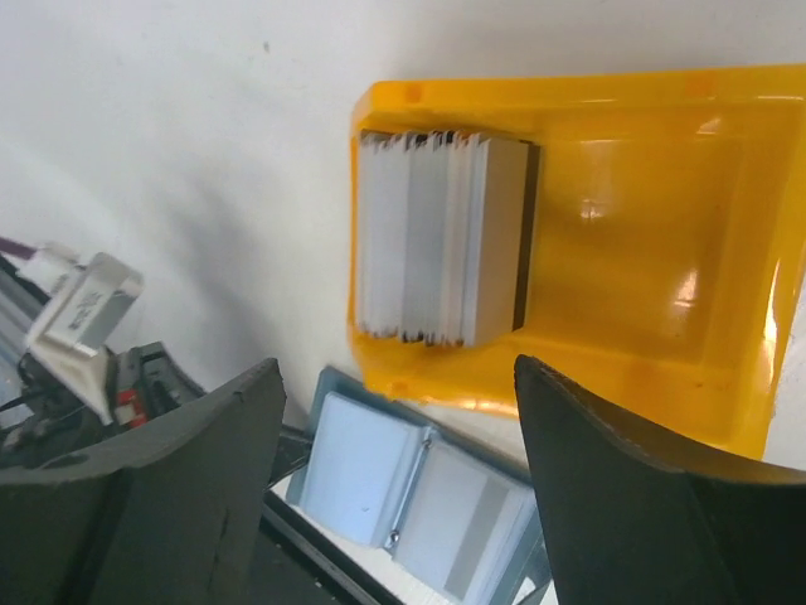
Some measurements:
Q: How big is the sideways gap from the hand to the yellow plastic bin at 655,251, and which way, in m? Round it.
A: 0.11 m right.
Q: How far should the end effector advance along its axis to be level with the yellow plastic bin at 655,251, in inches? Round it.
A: 3 in.
